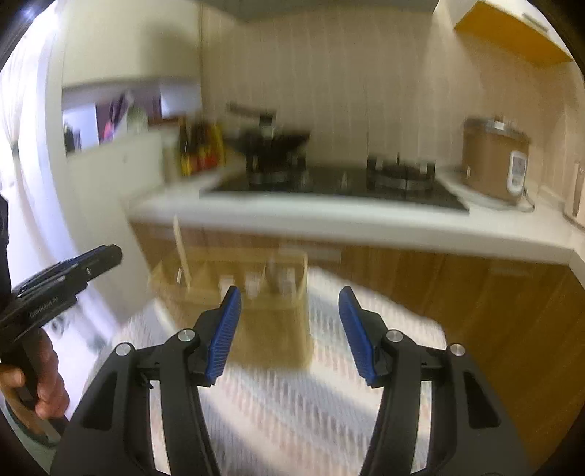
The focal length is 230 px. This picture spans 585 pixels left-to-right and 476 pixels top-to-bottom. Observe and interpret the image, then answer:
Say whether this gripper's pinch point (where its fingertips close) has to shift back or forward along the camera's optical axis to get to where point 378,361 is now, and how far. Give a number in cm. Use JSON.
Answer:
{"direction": "back", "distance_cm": 6.4}

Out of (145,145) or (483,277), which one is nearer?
(483,277)

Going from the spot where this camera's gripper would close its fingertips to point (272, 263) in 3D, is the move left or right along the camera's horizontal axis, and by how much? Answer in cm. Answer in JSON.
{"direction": "left", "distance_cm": 2.2}

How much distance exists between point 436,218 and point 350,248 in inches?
7.42

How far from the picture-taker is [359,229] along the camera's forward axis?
1.348 ft

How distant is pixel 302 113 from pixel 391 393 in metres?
1.006

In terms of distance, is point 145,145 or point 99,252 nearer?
point 99,252

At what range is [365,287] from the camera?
48.1cm

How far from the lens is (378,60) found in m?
0.647

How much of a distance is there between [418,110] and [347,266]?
2.404ft

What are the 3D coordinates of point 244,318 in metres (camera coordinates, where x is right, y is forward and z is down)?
(-0.046, 0.208, 0.079)

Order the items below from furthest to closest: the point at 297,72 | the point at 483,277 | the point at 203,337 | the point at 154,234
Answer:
the point at 297,72 → the point at 154,234 → the point at 483,277 → the point at 203,337

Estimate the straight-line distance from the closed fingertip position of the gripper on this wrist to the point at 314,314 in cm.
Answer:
23.2

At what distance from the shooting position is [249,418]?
19.9 centimetres

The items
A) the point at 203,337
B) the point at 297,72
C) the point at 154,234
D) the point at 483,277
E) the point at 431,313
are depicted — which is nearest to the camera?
the point at 203,337

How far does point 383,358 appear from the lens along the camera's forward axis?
0.065m

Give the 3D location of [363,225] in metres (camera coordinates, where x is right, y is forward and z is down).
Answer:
(0.134, 0.405, -0.024)

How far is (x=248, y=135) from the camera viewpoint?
56.5 centimetres

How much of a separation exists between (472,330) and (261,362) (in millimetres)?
594

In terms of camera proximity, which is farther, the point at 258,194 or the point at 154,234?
the point at 154,234

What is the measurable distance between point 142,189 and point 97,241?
27.9 cm

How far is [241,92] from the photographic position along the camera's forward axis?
2.928 feet

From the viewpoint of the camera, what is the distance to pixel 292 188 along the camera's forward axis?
0.583 m

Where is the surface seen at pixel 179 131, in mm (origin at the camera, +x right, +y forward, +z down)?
(-468, 781, -445)

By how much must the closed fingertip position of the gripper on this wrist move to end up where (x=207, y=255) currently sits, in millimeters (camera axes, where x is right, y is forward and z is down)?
(-106, 138, -14)

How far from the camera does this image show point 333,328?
0.313 m

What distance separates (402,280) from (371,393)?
29.2cm
